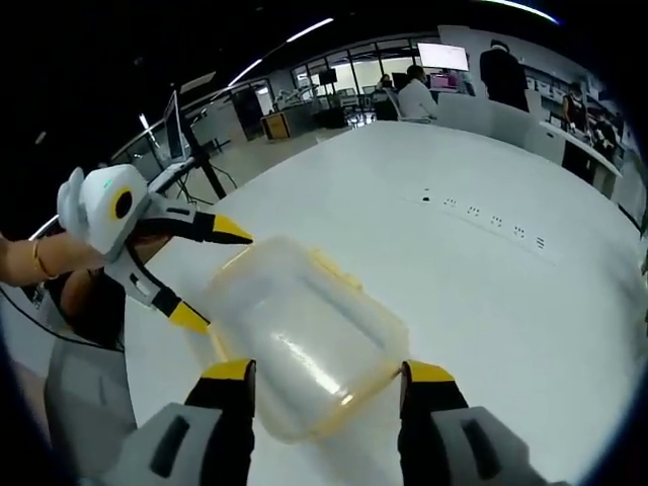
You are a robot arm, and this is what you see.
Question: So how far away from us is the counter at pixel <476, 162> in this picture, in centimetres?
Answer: 39.2 cm

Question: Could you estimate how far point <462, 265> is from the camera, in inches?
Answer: 8.6 in

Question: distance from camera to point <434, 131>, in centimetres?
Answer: 61.8 cm

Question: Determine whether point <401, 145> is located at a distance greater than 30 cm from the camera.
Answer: yes

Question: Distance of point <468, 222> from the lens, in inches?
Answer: 10.4 in

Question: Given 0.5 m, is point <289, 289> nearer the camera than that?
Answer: yes

